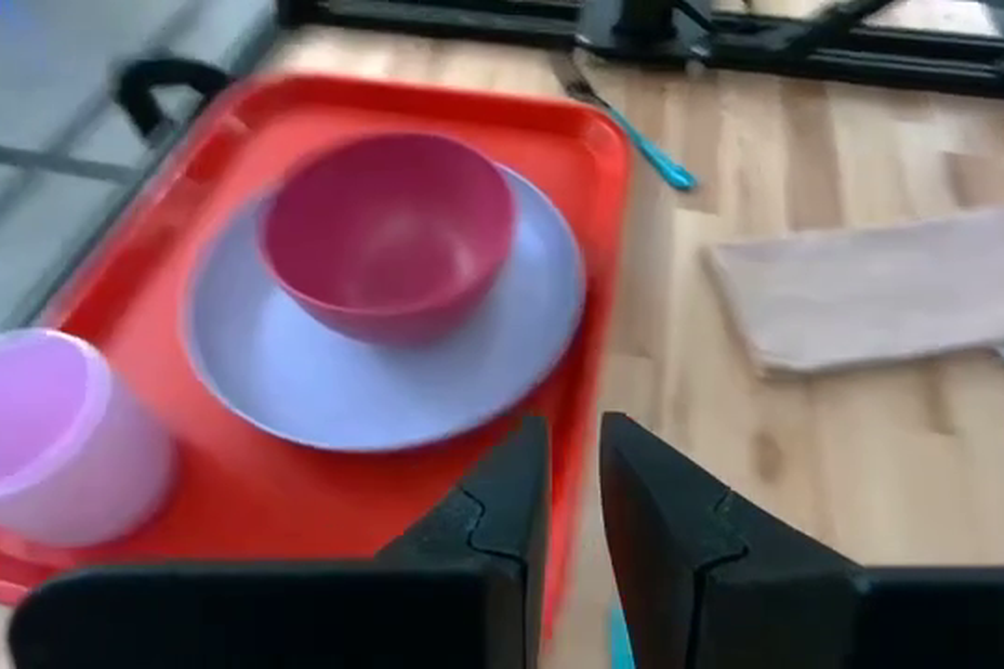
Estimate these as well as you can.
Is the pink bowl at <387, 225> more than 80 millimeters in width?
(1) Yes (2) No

1

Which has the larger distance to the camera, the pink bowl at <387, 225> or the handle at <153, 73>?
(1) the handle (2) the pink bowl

1

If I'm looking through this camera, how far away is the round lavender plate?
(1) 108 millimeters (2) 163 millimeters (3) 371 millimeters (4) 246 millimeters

3

